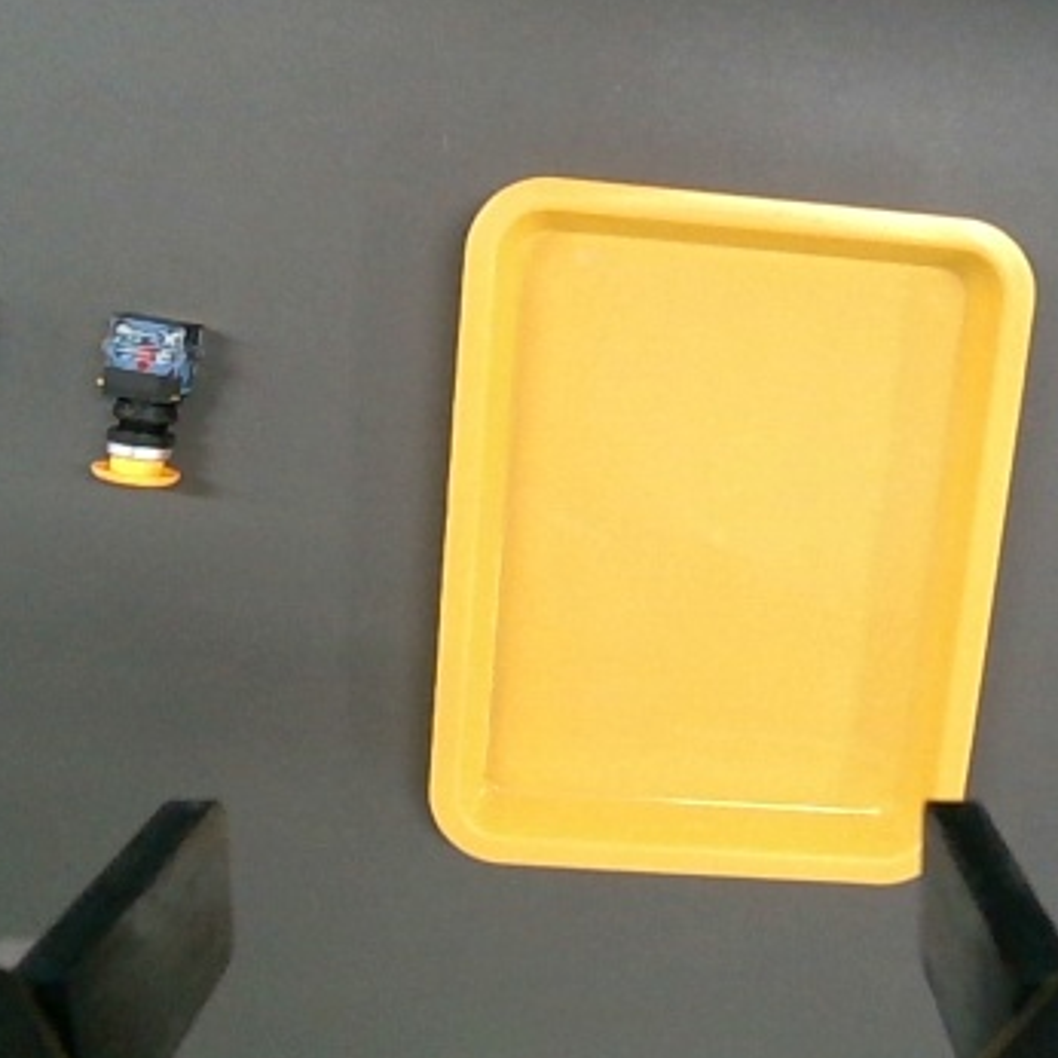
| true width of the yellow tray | 26 centimeters |
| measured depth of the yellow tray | 58 centimeters |
